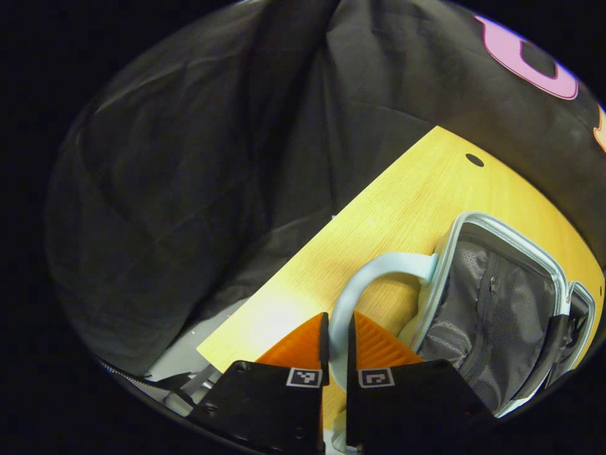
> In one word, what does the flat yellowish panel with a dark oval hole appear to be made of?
Wood
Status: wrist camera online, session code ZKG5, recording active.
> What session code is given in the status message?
ZKG5
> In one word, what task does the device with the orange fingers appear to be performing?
Grasping
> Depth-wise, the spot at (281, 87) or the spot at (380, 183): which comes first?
The spot at (380, 183).
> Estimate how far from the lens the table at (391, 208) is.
24.3 cm.
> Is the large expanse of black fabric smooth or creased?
Creased, with visible folds
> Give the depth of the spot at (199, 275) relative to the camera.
55.9 cm.
